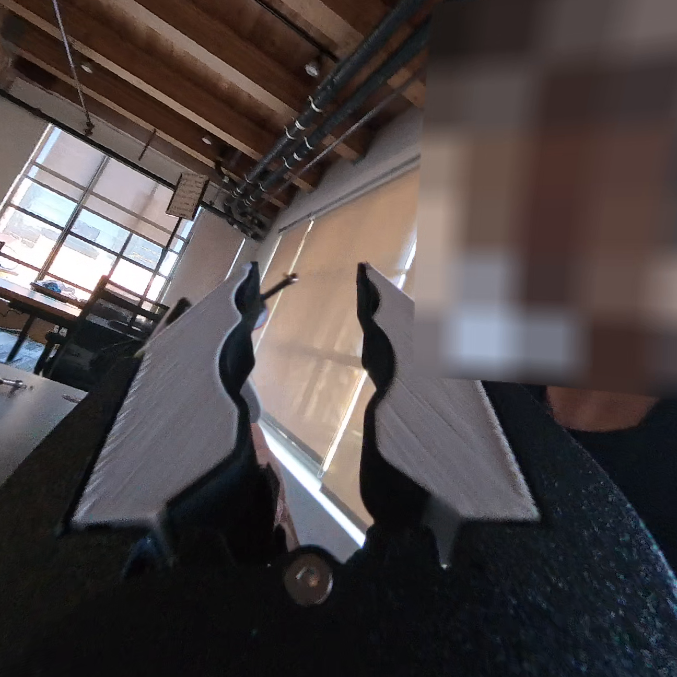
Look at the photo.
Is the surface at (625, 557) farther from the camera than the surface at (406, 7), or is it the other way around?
The surface at (406, 7) sits farther back.

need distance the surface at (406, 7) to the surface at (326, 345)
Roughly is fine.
About 2.2m apart.

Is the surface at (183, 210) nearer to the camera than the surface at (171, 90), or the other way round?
Closer: the surface at (183, 210)

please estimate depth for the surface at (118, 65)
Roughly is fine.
Depth: 4.0m.

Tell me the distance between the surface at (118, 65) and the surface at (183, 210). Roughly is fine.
Approximately 2.7m.

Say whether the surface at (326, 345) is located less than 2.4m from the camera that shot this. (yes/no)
no

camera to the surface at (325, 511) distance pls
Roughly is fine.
Close to 2.4m.

